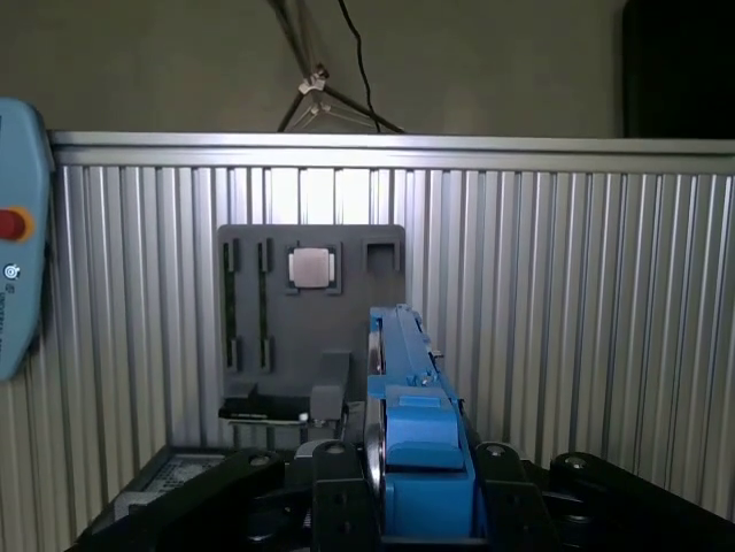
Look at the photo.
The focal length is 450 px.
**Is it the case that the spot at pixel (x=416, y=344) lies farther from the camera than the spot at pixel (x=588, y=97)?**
no

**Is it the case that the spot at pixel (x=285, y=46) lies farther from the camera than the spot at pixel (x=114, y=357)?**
yes

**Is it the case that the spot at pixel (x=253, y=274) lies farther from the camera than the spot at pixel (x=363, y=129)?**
no

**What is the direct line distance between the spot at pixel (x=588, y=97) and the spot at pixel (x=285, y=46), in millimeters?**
870 millimetres

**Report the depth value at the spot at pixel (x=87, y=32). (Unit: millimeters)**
It's roughly 1242 millimetres from the lens.

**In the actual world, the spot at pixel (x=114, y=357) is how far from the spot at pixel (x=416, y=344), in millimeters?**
The distance is about 475 millimetres.

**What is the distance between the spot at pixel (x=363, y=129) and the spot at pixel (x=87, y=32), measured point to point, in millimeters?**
roughly 826 millimetres

